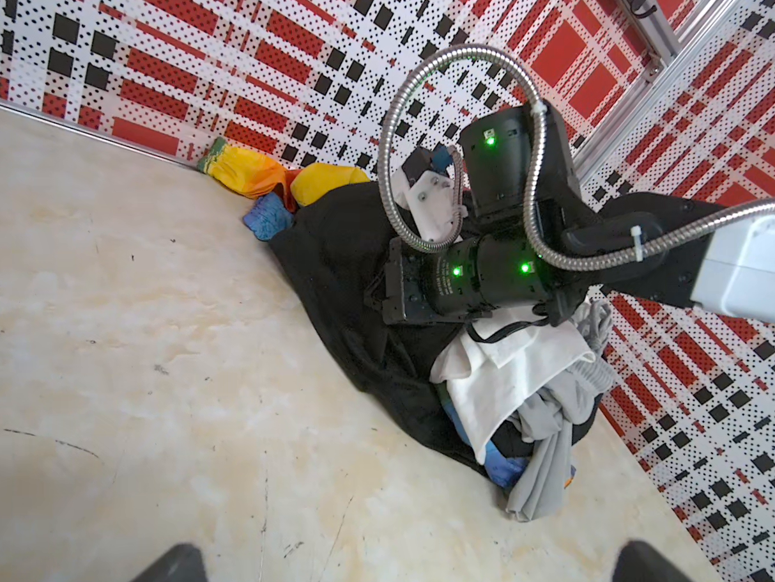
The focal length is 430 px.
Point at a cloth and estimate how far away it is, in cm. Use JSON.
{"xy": [266, 219], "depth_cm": 49.7}
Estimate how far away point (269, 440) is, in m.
0.327
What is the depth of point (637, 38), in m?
0.692
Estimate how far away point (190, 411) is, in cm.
30.6
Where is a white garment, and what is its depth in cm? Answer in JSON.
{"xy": [492, 376], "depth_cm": 39.3}
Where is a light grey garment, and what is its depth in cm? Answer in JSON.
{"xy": [560, 405], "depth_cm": 39.8}
